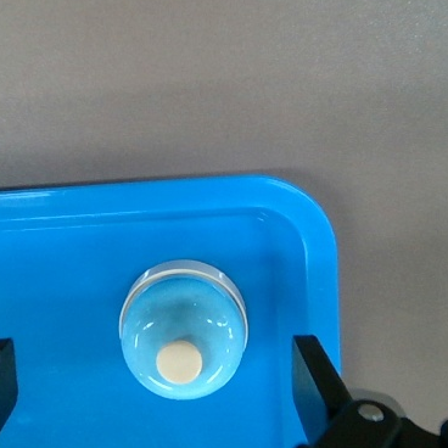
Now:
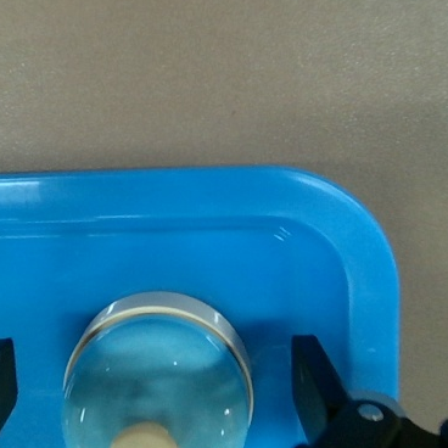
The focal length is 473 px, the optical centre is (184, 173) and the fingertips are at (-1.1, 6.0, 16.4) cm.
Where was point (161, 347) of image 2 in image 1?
[184, 295]
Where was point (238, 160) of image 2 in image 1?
[231, 168]
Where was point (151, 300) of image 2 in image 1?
[174, 265]
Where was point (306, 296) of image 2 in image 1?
[280, 259]
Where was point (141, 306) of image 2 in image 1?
[168, 269]
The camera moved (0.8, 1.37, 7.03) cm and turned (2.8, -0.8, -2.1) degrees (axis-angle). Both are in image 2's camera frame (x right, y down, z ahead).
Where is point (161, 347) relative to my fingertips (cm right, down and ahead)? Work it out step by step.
Match in image 1: (184, 295)
Lens distortion: small
Without the rotation = (184, 295) rotated by (-2.8, 0.8, 2.1) degrees = (186, 320)
Parallax in y = 320 − 347 = -27 px
Pixels from centre = 320 − 173 = 147 px
Depth = (focal length × move down − pixels from centre × move ahead) ÷ parallax = (473 × 1.37 − 147 × 7.03) ÷ (-27) = (648.01 − 1033.41) ÷ (-27) = -385.4 ÷ (-27) = 14.3 cm
Right of the camera = (x − centre x) × depth ÷ focal length = (161 − 184) × 14.3 ÷ 473 = -0.7 cm
Down from the camera = (y − centre y) × depth ÷ focal length = (347 − 173) × 14.3 ÷ 473 = 5.3 cm
Offset = (right, down, depth) − fingertips = (-0.7, 5.3, 14.3) − (-1.1, 6.0, 16.4) = (0.4, -0.7, -2.1) cm
Between the fingers? maybe
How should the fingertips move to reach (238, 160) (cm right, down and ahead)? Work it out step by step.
Match in image 1: (231, 168)
Lens distortion: small
Without the rotation = (231, 168) rotated by (-2.8, 0.8, 2.1) degrees = (237, 193)
Parallax in y = 193 − 160 = 33 px
Pixels from centre = 193 − 173 = 20 px
Depth = (focal length × move down − pixels from centre × move ahead) ÷ parallax = (473 × 1.37 − 20 × 7.03) ÷ 33 = (648.01 − 140.6) ÷ 33 = 507.41 ÷ 33 = 15.4 cm
Right of the camera = (x − centre x) × depth ÷ focal length = (238 − 184) × 15.4 ÷ 473 = 1.8 cm
Down from the camera = (y − centre y) × depth ÷ focal length = (160 − 173) × 15.4 ÷ 473 = -0.4 cm
Offset = (right, down, depth) − fingertips = (1.8, -0.4, 15.4) − (-1.1, 6.0, 16.4) = (2.9, -6.4, -1.0) cm
Between the fingers? no
